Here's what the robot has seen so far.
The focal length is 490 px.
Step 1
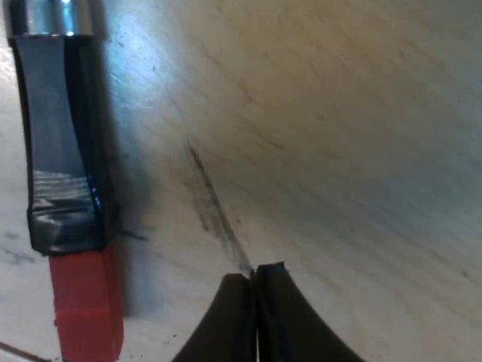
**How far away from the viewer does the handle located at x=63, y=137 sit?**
6.2 inches

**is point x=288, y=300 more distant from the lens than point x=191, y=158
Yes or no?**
no

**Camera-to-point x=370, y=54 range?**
7.0 inches

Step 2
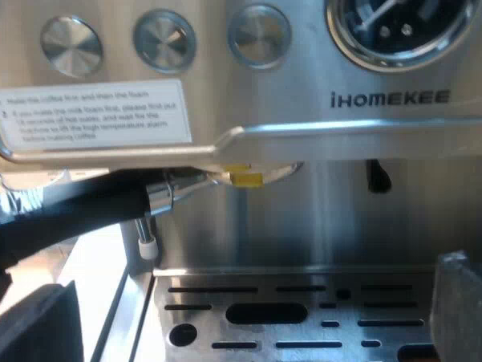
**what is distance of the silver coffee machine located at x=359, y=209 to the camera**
13.1 inches

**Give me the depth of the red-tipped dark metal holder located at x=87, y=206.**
8.7 inches

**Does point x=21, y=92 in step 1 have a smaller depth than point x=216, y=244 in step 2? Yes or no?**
yes

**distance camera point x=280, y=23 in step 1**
6.8 inches

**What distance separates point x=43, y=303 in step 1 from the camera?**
7.9 inches

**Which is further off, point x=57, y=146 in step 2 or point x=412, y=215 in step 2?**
point x=412, y=215 in step 2

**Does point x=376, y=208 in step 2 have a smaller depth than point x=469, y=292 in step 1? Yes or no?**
no

